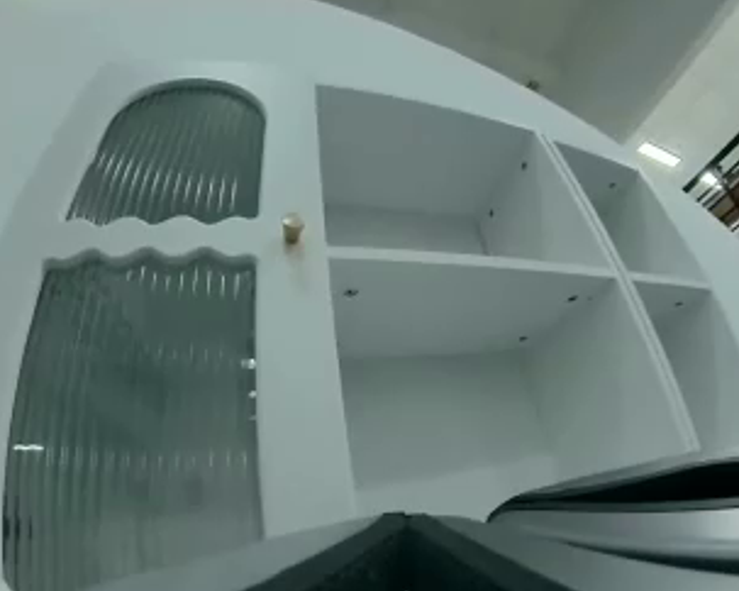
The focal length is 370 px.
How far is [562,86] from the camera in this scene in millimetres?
4161

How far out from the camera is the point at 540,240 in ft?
1.922

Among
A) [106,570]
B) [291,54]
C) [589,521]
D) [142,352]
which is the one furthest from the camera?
[291,54]

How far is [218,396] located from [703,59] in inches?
212.74

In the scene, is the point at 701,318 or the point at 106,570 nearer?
the point at 106,570

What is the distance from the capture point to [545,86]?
4.117 metres

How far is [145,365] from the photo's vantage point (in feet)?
0.792

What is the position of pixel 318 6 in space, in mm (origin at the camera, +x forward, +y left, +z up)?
(1394, 237, 1243)

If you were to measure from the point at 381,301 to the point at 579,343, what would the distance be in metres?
0.313

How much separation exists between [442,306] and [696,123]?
5646 millimetres

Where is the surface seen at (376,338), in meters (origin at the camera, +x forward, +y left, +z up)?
(0.493, -0.009, -0.057)

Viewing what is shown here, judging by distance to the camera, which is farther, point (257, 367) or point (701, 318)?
point (701, 318)

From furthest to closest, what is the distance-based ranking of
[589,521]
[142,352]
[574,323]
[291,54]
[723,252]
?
[723,252] → [291,54] → [574,323] → [142,352] → [589,521]

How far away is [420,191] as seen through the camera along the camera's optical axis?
69.9 centimetres

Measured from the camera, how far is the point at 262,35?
3.595 ft

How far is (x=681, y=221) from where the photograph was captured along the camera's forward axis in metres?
1.202

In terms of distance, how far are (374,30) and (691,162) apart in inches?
214.58

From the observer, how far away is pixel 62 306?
24.5 centimetres

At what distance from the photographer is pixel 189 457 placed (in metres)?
0.216

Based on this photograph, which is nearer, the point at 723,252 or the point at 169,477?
the point at 169,477

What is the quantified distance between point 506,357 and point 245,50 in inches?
44.37

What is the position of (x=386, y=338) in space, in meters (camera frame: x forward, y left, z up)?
(0.497, -0.023, -0.058)

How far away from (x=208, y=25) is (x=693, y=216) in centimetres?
205.4
